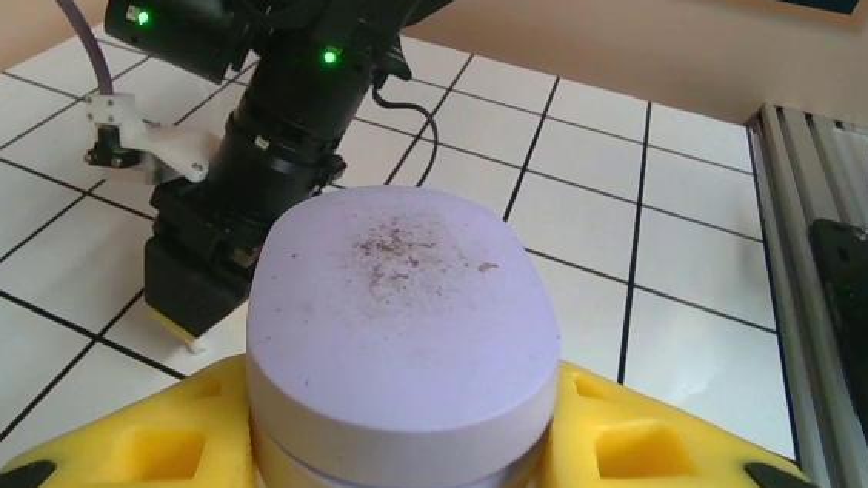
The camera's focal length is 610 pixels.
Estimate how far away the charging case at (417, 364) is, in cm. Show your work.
Actual span ≈ 3.6 cm
Edges: (247, 364), (559, 364)
Apparent span = 559 - 247 = 312 px
Depth = focal length * actual span / apparent span = 610 * 3.6 / 312 = 7.0 cm
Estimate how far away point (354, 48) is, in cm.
26.1
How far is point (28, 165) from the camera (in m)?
0.483
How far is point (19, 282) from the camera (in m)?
0.392
